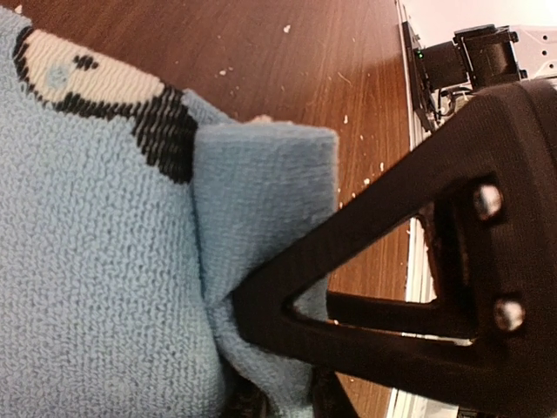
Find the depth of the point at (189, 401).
65 mm.

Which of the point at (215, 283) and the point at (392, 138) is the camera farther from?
Probably the point at (392, 138).

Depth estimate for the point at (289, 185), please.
That's 72 mm.

